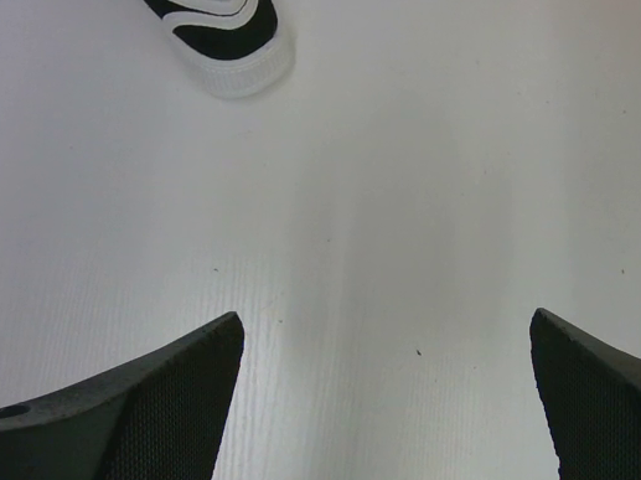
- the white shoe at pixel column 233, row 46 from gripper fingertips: 10 in
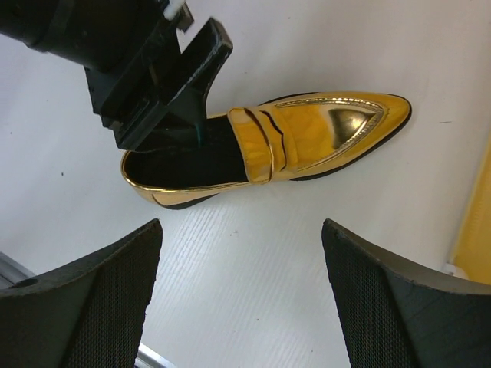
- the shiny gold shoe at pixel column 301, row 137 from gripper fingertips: 6 in
